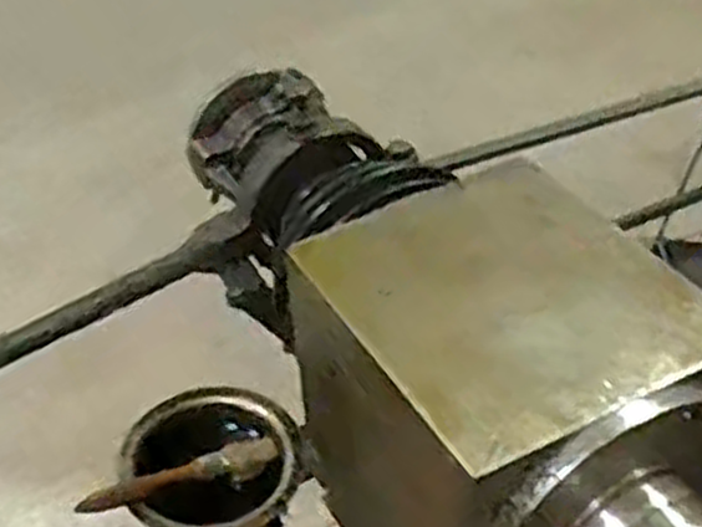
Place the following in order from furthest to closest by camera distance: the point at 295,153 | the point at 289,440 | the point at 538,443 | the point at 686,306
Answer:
the point at 289,440
the point at 295,153
the point at 686,306
the point at 538,443

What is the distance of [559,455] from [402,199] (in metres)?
0.183

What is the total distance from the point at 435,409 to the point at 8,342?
30.3 cm

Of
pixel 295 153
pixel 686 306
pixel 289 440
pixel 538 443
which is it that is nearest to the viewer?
pixel 538 443

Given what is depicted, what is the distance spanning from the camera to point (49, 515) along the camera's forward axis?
63.51 inches

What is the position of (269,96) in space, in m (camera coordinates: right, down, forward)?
(-0.059, -0.122, 0.700)

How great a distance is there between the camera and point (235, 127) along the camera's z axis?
2.301 feet

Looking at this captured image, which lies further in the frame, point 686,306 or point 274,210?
point 274,210

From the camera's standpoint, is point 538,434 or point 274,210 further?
point 274,210

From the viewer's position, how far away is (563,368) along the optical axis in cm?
43.5

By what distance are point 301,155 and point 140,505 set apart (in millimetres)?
268

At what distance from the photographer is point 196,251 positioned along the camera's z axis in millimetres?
640

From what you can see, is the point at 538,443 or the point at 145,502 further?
the point at 145,502

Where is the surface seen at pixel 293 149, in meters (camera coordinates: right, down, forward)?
(-0.039, -0.075, 0.640)

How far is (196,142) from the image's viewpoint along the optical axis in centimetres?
70.4

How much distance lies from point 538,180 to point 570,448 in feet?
0.603

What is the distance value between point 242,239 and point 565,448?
0.300 m

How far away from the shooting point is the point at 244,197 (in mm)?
646

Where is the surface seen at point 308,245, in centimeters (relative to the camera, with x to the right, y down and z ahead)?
(-2.3, -1.0, 51.1)

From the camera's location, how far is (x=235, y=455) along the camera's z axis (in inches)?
28.62

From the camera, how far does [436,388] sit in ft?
1.395

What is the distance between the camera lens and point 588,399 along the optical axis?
42.4 centimetres

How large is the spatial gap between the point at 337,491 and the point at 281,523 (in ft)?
0.505
